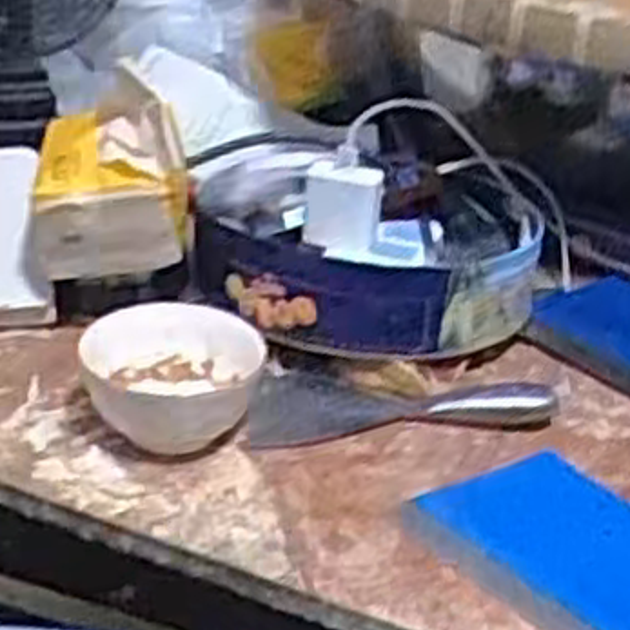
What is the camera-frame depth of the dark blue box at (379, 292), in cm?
100.2
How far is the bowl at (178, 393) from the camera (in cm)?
86.0
